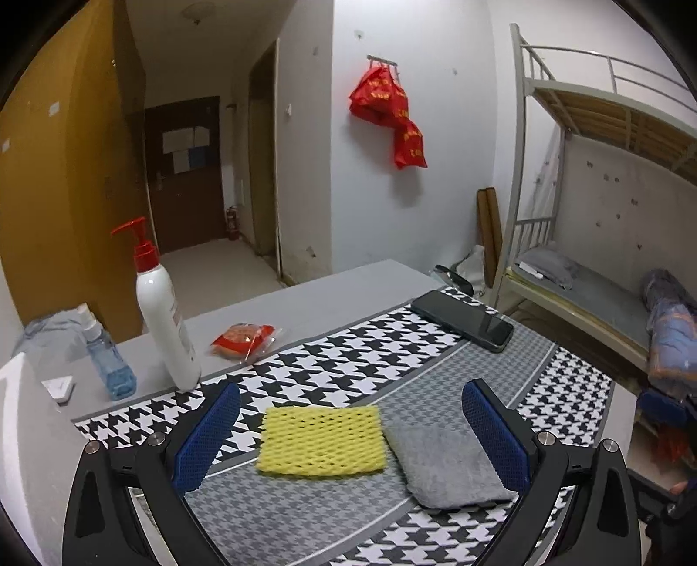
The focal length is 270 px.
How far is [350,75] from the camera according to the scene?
96.0 cm

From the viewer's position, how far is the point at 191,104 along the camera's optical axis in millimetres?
2253

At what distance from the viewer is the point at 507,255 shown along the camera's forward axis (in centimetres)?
119.4

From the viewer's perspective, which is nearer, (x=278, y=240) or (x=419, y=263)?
(x=419, y=263)

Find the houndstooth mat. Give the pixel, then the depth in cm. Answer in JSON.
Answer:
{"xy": [436, 362], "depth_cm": 32.0}

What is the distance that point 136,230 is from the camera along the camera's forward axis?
0.191 m

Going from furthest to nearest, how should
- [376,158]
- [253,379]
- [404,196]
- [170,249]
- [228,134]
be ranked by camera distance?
[170,249]
[228,134]
[404,196]
[376,158]
[253,379]

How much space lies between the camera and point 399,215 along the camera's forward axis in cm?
152.8

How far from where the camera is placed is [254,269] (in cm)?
245.8

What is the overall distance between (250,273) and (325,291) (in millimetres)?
2107

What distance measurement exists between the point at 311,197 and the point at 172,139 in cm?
268.1

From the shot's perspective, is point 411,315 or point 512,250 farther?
point 512,250

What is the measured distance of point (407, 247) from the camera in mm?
1684

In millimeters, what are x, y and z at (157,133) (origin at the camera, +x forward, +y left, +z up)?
(2187, 2422, 2137)

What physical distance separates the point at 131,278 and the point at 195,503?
2102 millimetres

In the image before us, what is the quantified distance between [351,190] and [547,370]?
4.011 ft

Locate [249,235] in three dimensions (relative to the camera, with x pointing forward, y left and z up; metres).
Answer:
(2.853, 1.151, 0.776)

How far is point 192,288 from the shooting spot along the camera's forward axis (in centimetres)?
213.1
